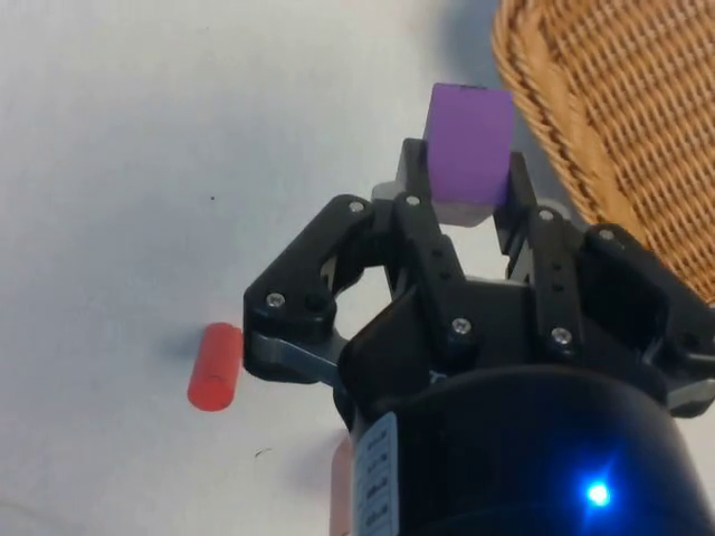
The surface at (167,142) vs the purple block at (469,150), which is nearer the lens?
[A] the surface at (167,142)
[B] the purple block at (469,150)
[B] the purple block at (469,150)

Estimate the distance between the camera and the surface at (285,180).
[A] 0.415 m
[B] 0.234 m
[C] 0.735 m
[A] 0.415 m

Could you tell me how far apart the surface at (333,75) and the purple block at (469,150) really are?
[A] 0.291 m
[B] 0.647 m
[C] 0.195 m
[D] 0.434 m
[C] 0.195 m

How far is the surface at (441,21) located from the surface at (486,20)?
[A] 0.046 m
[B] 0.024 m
[B] 0.024 m

